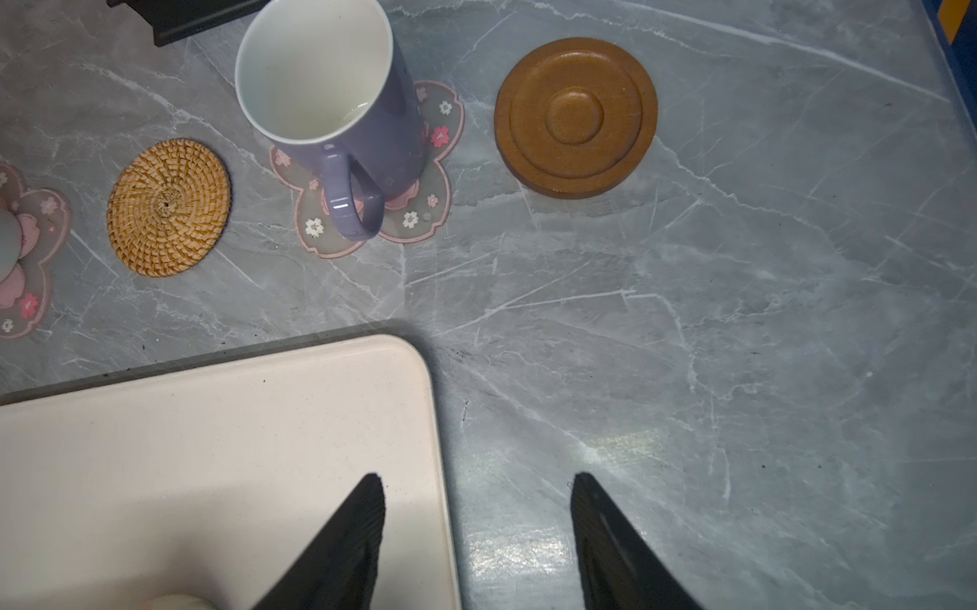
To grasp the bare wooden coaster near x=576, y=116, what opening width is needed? 108 millimeters.
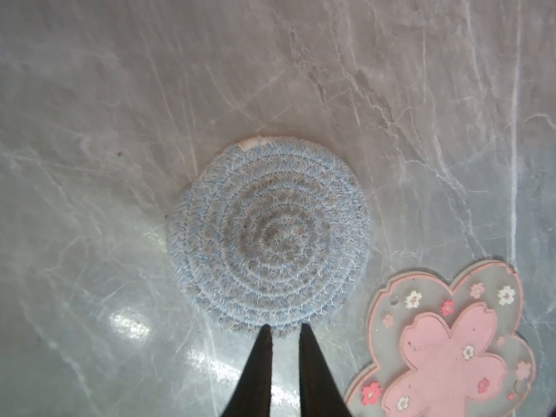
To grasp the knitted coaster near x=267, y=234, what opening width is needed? 107 millimeters.
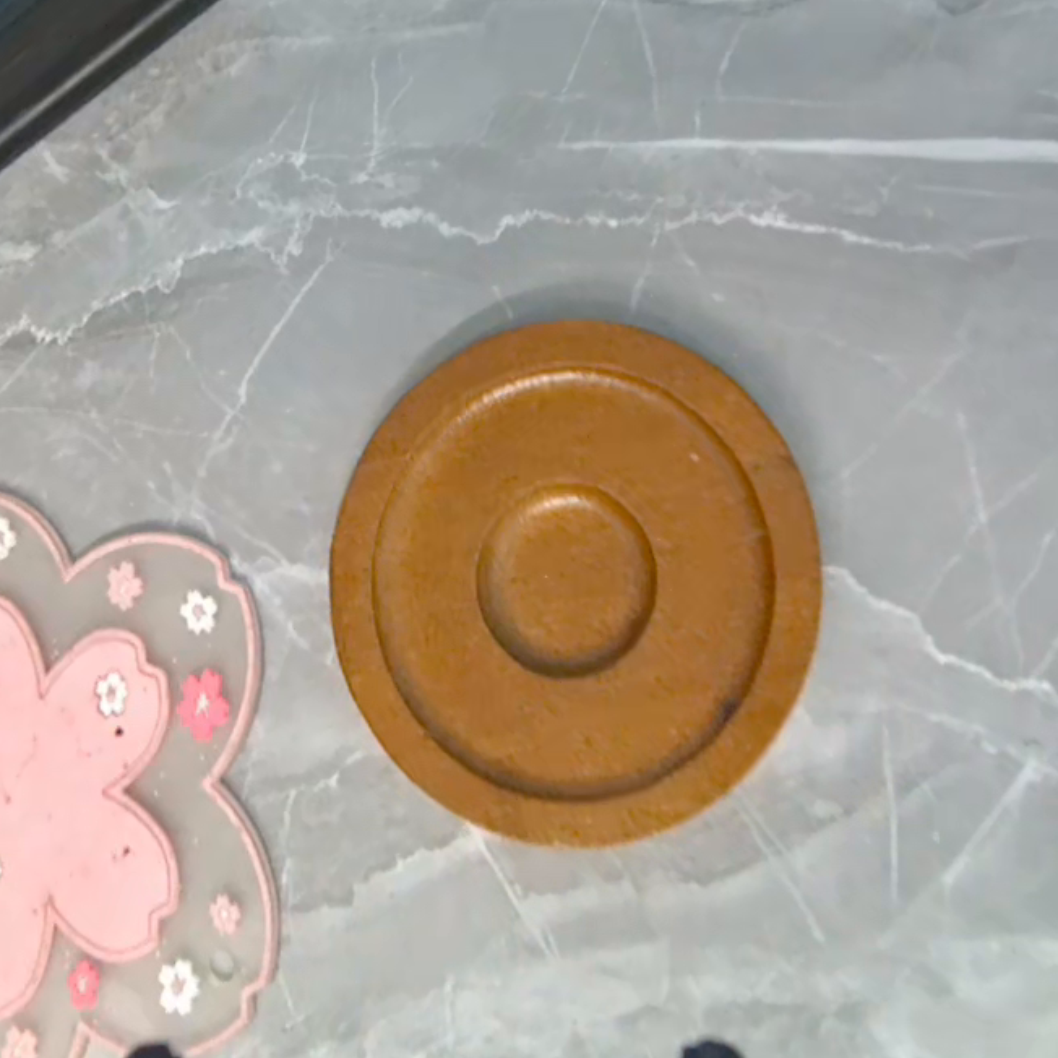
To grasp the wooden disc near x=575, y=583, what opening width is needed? 108 millimeters.
